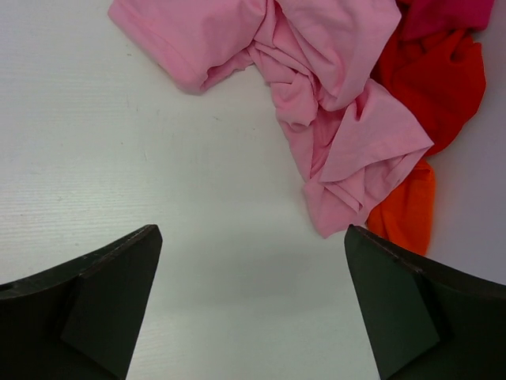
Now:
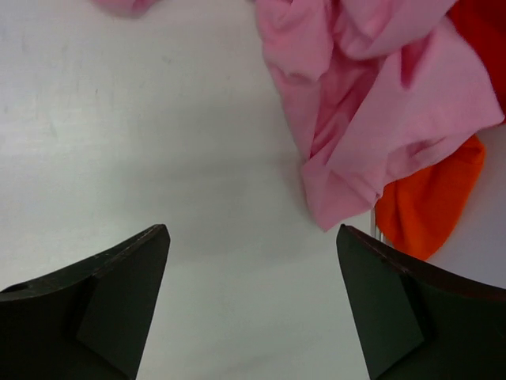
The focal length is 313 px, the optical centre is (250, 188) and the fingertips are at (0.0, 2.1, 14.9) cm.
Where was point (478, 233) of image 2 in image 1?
[447, 238]
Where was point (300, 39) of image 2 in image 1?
[297, 103]
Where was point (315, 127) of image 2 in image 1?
[312, 160]
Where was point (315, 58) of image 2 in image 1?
[306, 113]
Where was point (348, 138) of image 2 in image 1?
[330, 159]
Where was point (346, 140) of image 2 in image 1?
[329, 160]
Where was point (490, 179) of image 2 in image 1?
[445, 194]
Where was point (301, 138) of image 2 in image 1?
[303, 168]
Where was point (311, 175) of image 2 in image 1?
[310, 192]
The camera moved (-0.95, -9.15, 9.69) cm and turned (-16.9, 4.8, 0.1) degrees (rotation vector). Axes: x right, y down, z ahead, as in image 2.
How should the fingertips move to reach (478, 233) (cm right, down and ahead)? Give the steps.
In image 1: (447, 238)
Lens distortion: small
With the camera's turn undone = (447, 238) rotated by (16.9, -4.8, -0.1) degrees = (412, 144)
Disparity in y = 144 − 233 = -89 px
Pixels from centre = 144 − 188 = -44 px
Depth = (focal length × move down − pixels from centre × move ahead) ÷ disparity = (313 × (-9.15) − (-44) × 9.69) ÷ (-89) = (-2863.95 − (-426.36)) ÷ (-89) = -2437.59 ÷ (-89) = 27.4 cm
Right of the camera ≈ 20.4 cm
Down from the camera ≈ 3.9 cm
From the fingertips = (right, down, depth) − fingertips = (20.4, 3.9, 27.4) − (0.0, 2.1, 14.9) = (20.4, 1.8, 12.5) cm
Between the fingers? no
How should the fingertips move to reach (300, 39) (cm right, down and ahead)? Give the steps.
In image 1: (297, 103)
Lens distortion: small
With the camera's turn undone = (297, 103) rotated by (16.9, -4.8, -0.1) degrees = (275, -7)
Disparity in y = -7 − 39 = -46 px
Pixels from centre = -7 − 188 = -195 px
Depth = (focal length × move down − pixels from centre × move ahead) ÷ disparity = (313 × (-9.15) − (-195) × 9.69) ÷ (-46) = (-2863.95 − (-1889.55)) ÷ (-46) = -974.4 ÷ (-46) = 21.2 cm
Right of the camera = (x − centre x) × depth ÷ focal length = (300 − 250) × 21.2 ÷ 313 = 3.4 cm
Down from the camera = (y − centre y) × depth ÷ focal length = (39 − 188) × 21.2 ÷ 313 = -10.1 cm
From the fingertips = (right, down, depth) − fingertips = (3.4, -10.1, 21.2) − (0.0, 2.1, 14.9) = (3.4, -12.2, 6.3) cm
Between the fingers? no
